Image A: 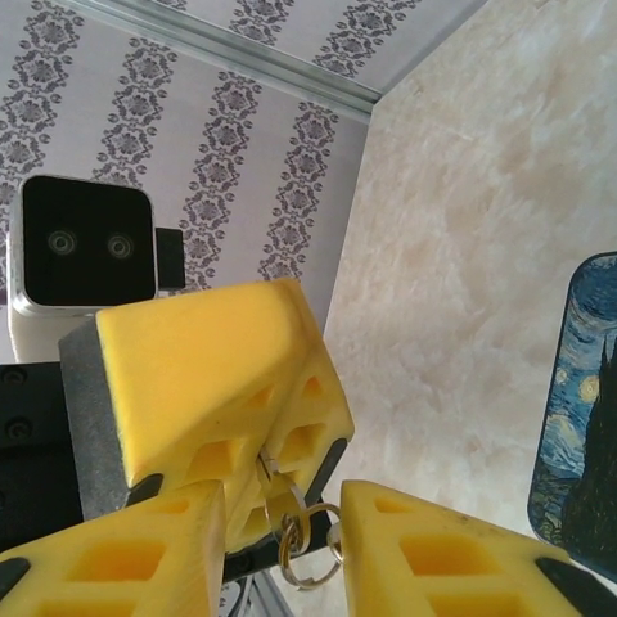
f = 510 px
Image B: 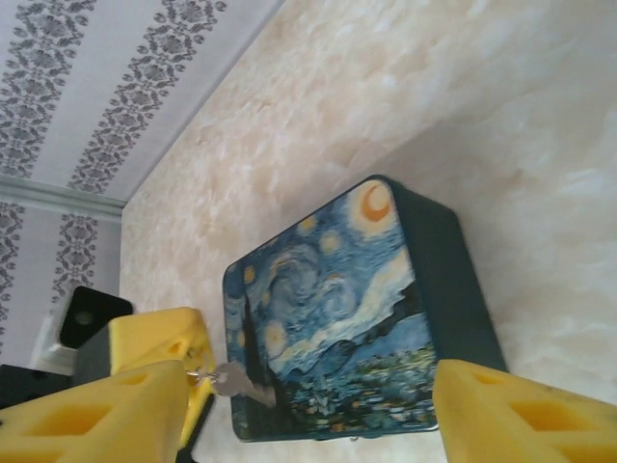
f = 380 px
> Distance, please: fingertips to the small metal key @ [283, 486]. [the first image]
0.013 m
